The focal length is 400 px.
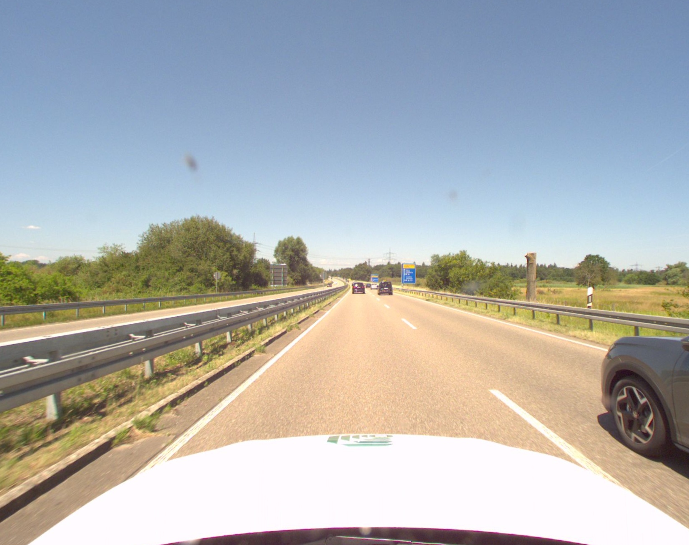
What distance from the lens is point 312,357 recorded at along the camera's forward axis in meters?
8.39

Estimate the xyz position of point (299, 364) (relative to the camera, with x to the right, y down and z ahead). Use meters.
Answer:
(-0.86, 1.75, 7.78)

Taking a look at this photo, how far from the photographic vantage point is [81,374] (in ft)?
14.7

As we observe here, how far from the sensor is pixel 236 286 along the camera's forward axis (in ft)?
173

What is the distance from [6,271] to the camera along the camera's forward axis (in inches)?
808

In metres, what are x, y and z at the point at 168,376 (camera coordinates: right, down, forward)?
(-2.74, 1.60, 6.32)

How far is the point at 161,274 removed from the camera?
3844 centimetres

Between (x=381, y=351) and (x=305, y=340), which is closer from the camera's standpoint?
(x=381, y=351)

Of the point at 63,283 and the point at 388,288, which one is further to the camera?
the point at 388,288

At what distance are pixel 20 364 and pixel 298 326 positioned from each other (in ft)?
32.5

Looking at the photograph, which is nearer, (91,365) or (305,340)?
(91,365)

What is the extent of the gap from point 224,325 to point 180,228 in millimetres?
46240

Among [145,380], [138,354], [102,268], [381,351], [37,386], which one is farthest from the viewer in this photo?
[102,268]

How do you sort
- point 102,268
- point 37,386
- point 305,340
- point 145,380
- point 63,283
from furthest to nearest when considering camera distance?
point 102,268
point 63,283
point 305,340
point 145,380
point 37,386

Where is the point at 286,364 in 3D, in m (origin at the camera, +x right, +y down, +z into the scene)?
(-1.12, 1.76, 7.76)

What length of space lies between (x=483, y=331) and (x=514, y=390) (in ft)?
23.0

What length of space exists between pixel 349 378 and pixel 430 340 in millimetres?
4690

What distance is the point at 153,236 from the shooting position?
5088 cm

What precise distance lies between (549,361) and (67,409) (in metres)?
7.74

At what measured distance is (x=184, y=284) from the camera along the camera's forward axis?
3873cm

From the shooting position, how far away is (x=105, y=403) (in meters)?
5.09

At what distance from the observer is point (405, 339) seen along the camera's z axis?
11083mm

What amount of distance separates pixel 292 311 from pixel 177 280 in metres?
22.7
